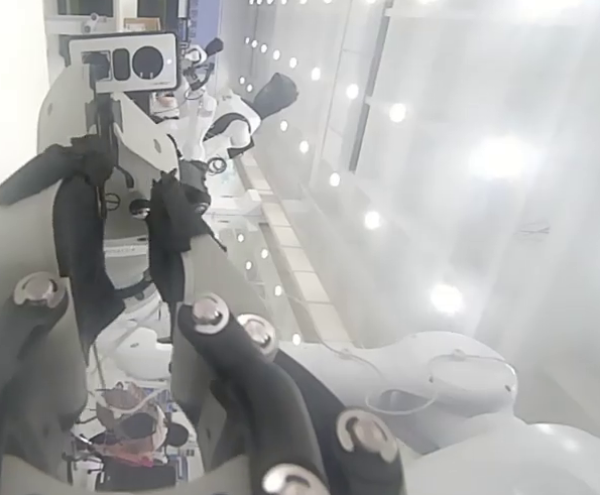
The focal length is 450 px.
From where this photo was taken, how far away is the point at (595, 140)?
4.65 m.
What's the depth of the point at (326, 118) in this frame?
6.84 m.
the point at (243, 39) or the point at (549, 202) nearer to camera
The point at (549, 202).
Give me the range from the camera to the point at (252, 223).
6.41 m.
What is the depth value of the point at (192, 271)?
0.10 m.
